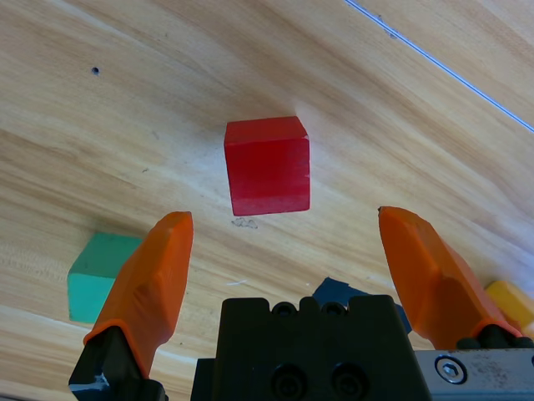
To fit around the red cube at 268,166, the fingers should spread 40 millimetres.
